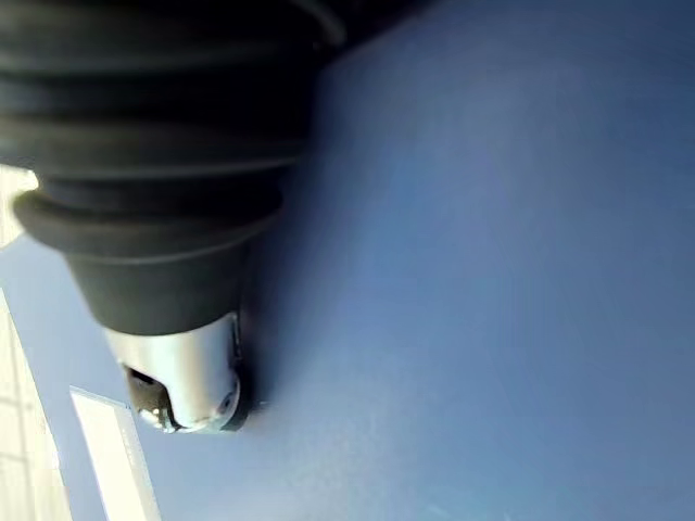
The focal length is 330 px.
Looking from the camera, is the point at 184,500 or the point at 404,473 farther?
the point at 184,500

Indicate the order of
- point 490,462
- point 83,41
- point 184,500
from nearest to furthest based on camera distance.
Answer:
point 83,41, point 490,462, point 184,500

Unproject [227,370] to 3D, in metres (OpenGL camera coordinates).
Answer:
(-0.031, -0.027, -0.091)

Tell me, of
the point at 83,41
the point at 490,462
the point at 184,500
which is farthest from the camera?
the point at 184,500

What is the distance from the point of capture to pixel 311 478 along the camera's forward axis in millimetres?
85

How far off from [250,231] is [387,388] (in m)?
0.046

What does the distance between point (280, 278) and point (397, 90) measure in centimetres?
5.2

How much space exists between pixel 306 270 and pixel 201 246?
2.6 cm

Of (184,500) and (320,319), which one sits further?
(184,500)

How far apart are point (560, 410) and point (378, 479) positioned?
0.138 feet

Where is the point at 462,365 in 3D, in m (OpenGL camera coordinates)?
(0.024, -0.018, -0.064)

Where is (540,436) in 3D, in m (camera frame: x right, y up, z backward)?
(0.039, -0.031, -0.062)

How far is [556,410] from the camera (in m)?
0.060

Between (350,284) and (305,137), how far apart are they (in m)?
0.036

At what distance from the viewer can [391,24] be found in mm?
68

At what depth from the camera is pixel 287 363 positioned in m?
0.085

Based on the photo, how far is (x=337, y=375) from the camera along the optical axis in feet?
0.251

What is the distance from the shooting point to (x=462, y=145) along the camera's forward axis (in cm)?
6.1

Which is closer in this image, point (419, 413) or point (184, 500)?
point (419, 413)

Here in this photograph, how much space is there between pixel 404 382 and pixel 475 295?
24 mm

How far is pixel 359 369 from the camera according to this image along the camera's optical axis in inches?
2.91

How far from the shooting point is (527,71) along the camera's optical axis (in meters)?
0.051

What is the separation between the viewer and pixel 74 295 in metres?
0.148
